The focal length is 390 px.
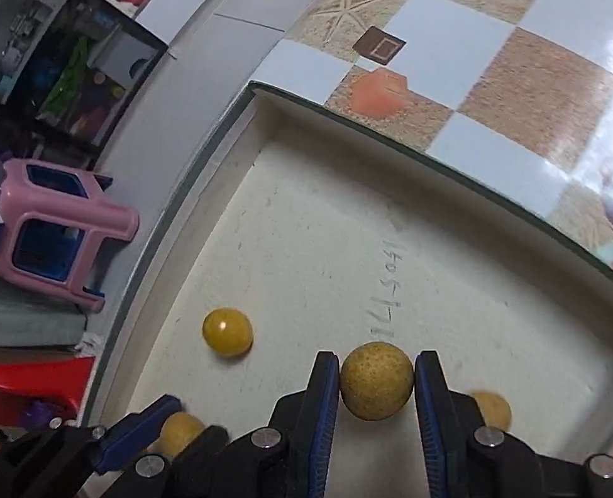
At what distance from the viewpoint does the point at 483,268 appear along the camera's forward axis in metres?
0.142

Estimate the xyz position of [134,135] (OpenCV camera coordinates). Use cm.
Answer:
(-64.2, -41.2, 128.1)

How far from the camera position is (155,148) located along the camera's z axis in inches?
47.23

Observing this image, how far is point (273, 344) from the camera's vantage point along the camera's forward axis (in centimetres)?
17.9

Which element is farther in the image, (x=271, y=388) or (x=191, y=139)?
(x=191, y=139)

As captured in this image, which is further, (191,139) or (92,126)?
(92,126)

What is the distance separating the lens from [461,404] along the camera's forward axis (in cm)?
8.5

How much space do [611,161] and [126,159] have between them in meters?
1.422

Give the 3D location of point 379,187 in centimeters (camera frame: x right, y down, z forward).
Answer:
(3.2, -2.8, 16.9)

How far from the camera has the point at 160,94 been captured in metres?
1.266

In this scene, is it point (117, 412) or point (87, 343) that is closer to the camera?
point (117, 412)

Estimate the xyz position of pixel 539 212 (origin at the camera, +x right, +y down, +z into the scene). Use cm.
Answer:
(9.6, -1.7, 13.9)

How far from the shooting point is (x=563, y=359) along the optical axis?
0.120 metres

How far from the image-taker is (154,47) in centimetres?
119.3

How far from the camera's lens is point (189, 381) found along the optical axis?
20.2cm

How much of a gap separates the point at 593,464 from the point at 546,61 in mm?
179

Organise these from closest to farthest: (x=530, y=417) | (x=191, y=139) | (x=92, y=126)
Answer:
(x=530, y=417)
(x=191, y=139)
(x=92, y=126)

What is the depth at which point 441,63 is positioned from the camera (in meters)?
0.173

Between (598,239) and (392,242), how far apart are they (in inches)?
3.53

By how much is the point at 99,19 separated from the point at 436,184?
1371 mm

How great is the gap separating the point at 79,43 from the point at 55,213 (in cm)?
58.9

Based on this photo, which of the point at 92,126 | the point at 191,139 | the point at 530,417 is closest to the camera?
the point at 530,417

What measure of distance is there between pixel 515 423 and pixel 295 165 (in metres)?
0.157
